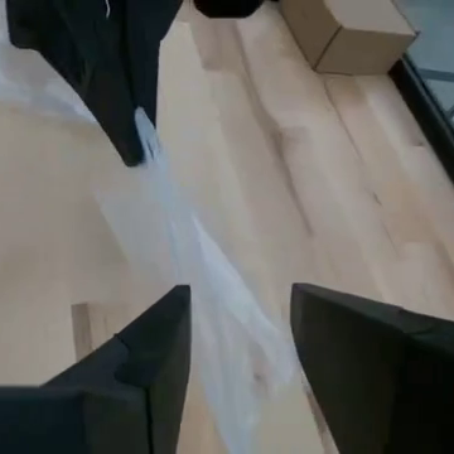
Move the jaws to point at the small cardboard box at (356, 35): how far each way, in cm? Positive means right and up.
14, 9
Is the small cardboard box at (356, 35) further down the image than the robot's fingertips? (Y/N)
N.
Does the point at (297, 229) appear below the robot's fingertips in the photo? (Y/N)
N.
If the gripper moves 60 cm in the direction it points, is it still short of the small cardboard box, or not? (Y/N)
N.
